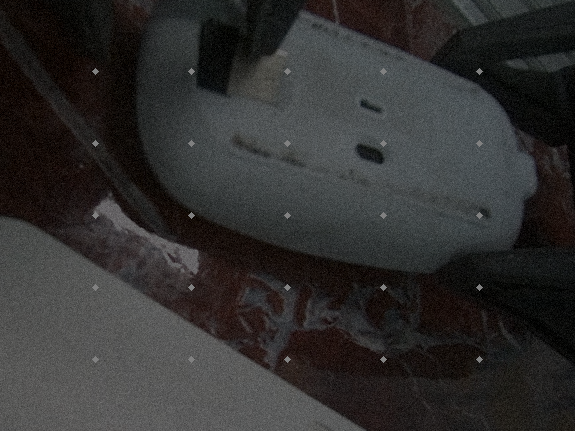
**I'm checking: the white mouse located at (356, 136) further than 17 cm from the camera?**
no

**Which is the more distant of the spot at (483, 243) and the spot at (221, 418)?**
spot at (483, 243)

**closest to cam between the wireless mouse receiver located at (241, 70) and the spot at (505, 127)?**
wireless mouse receiver located at (241, 70)

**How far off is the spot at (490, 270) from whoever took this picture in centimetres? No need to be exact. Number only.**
12

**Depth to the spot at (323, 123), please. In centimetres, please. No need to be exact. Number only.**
11

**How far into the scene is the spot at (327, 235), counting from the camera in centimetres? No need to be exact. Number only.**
11

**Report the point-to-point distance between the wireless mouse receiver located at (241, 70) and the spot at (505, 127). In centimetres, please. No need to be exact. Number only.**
8

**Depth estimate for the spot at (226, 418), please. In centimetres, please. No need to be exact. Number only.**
9

